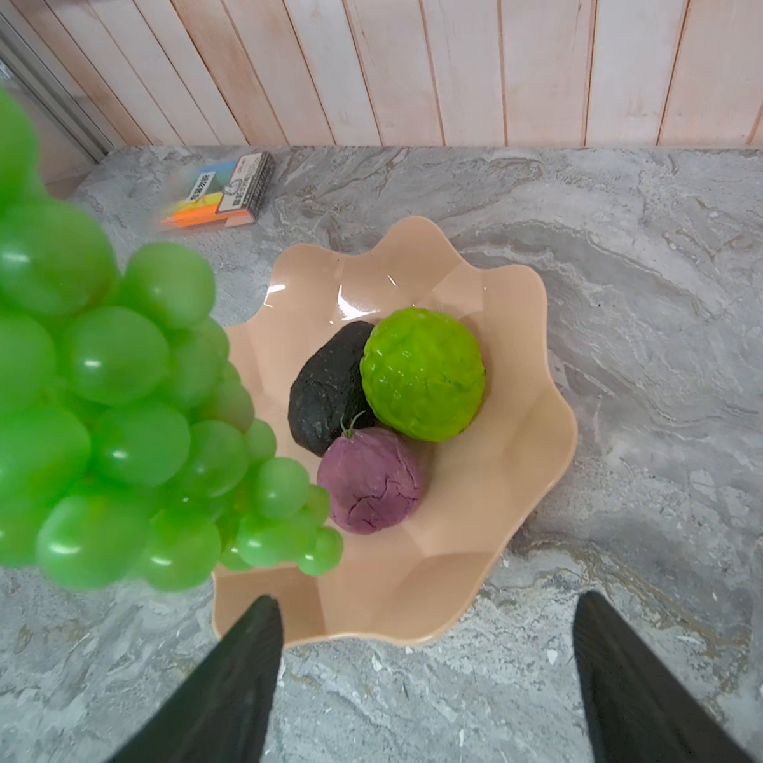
Prompt: The purple ball at (371, 488) or the avocado: which is closer to the fingertips of the gripper?
Response: The purple ball

Prompt: Up or down in the image: which way must the bumpy green ball at (421, 373) move to reach the purple ball at (371, 488)?
Response: Down

Prompt: Would the gripper fingertips overshoot the bumpy green ball at (421, 373) given a forward move of 20 centimeters?
Response: Yes

